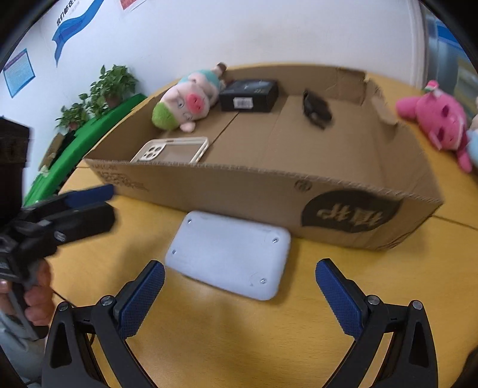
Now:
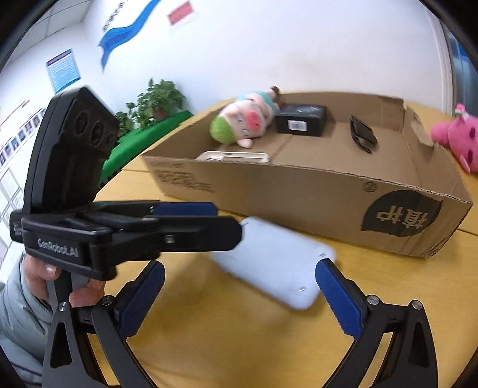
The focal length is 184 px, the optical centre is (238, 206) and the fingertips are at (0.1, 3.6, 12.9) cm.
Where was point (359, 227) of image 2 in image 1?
[299, 223]
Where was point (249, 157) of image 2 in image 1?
[190, 143]
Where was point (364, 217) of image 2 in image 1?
[302, 214]
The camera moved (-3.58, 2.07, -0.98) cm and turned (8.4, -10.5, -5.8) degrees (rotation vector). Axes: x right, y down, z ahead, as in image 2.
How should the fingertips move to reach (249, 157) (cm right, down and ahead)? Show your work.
Same point in image 1: (190, 143)
Lens distortion: too large to triangulate
Depth by eye: about 32.1 cm
Right of the camera: about 1.9 cm
Down from the camera: about -8.9 cm
From the fingertips = (right, down, depth) - fingertips = (1.9, -8.9, 32.1) - (0.1, 3.6, 12.9) = (1.8, -12.5, 19.2) cm
Between the fingers? no
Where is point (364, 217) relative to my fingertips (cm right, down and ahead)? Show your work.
Same point in image 1: (302, 214)
Lens distortion: large, but it mostly cancels out here
With the camera's turn undone = (302, 214) rotated by (-8.4, 10.5, 5.8) degrees = (342, 252)
Disparity in y = 252 - 217 = 35 px
Pixels from centre = 252 - 206 = 46 px
Depth = (focal length * move down - pixels from centre * move ahead) / disparity = (184 * 2.07 - 46 * (-0.98)) / 35 = (380.88 - (-45.08)) / 35 = 425.96 / 35 = 12.2 cm
Right of the camera: about 10.0 cm
Down from the camera: about 0.8 cm
From the fingertips = (right, down, depth) - fingertips = (10.0, 0.8, 12.2) - (0.1, 3.6, 12.9) = (9.9, -2.8, -0.7) cm
Between the fingers? no
